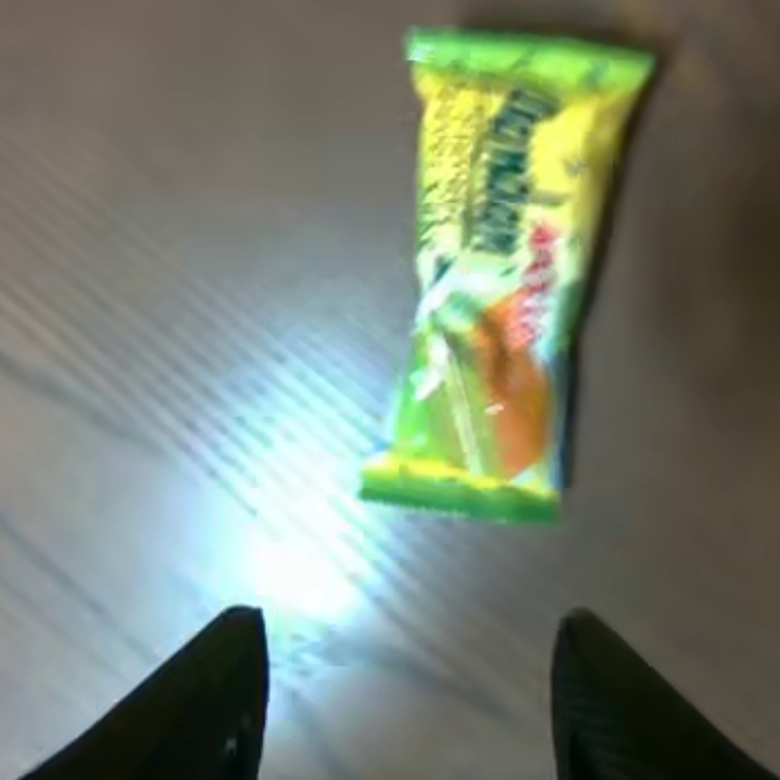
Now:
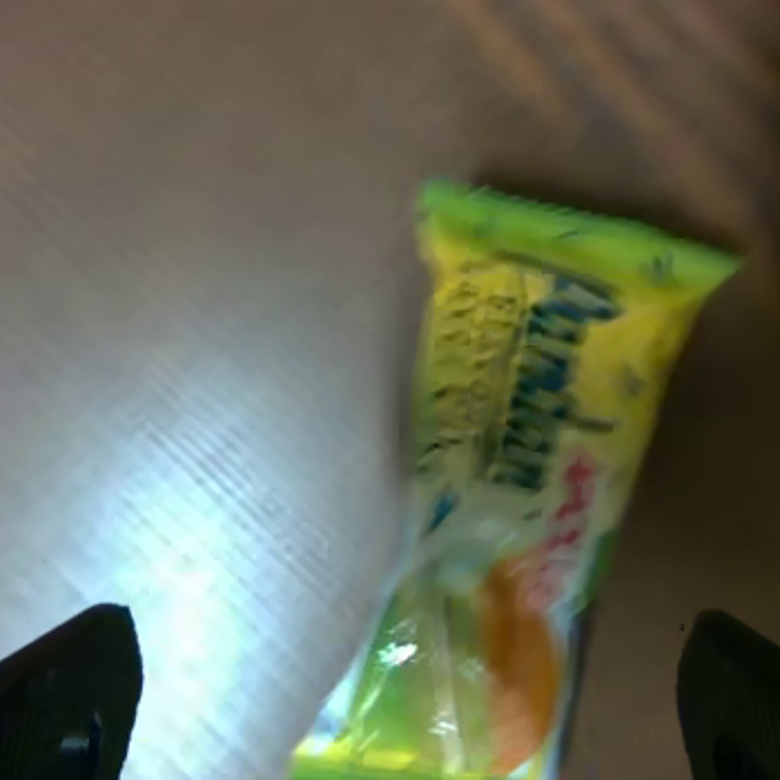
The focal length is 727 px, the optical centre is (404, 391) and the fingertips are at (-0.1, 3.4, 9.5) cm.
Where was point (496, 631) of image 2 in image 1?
[492, 362]
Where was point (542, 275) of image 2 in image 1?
[500, 91]
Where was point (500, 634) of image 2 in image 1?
[495, 364]
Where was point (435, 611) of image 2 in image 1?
[445, 349]
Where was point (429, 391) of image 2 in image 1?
[424, 186]
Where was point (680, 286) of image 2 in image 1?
[614, 86]
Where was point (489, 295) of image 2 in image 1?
[459, 112]
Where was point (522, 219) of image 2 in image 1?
[488, 51]
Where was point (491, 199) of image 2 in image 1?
[462, 39]
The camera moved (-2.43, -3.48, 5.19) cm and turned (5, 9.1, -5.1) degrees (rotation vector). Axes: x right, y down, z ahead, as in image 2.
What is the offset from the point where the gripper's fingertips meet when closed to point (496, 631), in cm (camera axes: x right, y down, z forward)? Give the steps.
In image 1: (492, 362)
Lens distortion: small
Corrected for the turn = (492, 362) rotated by (-5, -9.1, 5.1) degrees = (376, 428)
Disparity in y = 428 - 631 = -203 px
Pixels from centre = 428 - 391 = 37 px
Depth = (focal length * move down - pixels from centre * move ahead) / disparity = (727 * (-3.48) - 37 * 5.19) / (-203) = (-2529.96 - 192.03) / (-203) = -2721.99 / (-203) = 13.4 cm
Right of the camera = (x - centre x) * depth / focal length = (496 - 404) * 13.4 / 727 = 1.7 cm
Down from the camera = (y - centre y) * depth / focal length = (631 - 391) * 13.4 / 727 = 4.4 cm
Offset = (right, down, depth) - fingertips = (1.7, 4.4, 13.4) - (-0.1, 3.4, 9.5) = (1.8, 1.0, 3.9) cm
Is that point where the fingertips would close? no
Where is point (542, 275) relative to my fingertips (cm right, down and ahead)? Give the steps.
In image 1: (500, 91)
Lens distortion: small
Corrected for the turn = (500, 91) rotated by (-5, -9.1, 5.1) degrees = (405, 170)
Disparity in x = 405 - 542 = -137 px
Pixels from centre = 405 - 404 = 1 px
Depth = (focal length * move right - pixels from centre * move ahead) / disparity = (727 * (-2.43) - 1 * 5.19) / (-137) = (-1766.61 - 5.19) / (-137) = -1771.8 / (-137) = 12.9 cm
Right of the camera = (x - centre x) * depth / focal length = (542 - 404) * 12.9 / 727 = 2.4 cm
Down from the camera = (y - centre y) * depth / focal length = (275 - 391) * 12.9 / 727 = -2.1 cm
Offset = (right, down, depth) - fingertips = (2.4, -2.1, 12.9) - (-0.1, 3.4, 9.5) = (2.5, -5.5, 3.4) cm
Is that point where the fingertips would close? no
